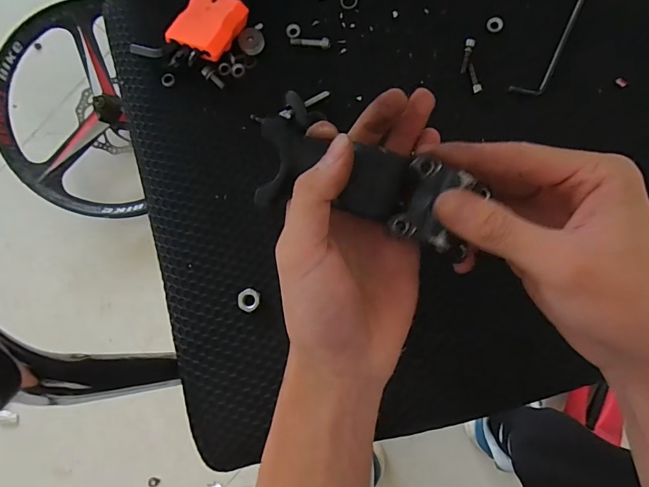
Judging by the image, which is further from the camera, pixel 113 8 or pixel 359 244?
pixel 113 8

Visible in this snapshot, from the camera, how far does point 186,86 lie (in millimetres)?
341

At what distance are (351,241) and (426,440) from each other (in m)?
0.628

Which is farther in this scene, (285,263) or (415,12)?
(415,12)

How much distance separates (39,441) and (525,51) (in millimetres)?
1038

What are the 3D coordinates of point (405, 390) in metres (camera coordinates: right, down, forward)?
(0.059, 0.106, 0.290)

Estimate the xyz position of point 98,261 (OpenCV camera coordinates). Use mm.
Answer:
(-446, 37, 800)

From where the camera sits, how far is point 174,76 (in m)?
0.342

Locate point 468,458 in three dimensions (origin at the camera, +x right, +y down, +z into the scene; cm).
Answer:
(25.3, 37.8, 70.4)

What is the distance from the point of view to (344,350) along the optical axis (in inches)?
7.58

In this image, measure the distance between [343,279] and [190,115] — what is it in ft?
0.754

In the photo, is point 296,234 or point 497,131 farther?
point 497,131

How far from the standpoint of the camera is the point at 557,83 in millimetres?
302

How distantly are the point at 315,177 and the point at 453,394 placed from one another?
0.201 m

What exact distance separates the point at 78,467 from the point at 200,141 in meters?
0.801

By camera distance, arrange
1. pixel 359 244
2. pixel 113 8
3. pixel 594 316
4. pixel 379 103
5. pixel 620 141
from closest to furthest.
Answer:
pixel 594 316 < pixel 379 103 < pixel 359 244 < pixel 620 141 < pixel 113 8

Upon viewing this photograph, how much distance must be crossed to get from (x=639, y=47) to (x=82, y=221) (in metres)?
0.850

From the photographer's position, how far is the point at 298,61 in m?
0.335

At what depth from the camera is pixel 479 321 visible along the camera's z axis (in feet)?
0.954

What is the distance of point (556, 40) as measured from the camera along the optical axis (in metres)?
0.307

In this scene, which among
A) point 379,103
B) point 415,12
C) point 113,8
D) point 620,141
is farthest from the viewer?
point 113,8

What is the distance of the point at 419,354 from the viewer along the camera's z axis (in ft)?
0.961

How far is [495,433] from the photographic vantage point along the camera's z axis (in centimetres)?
61.2
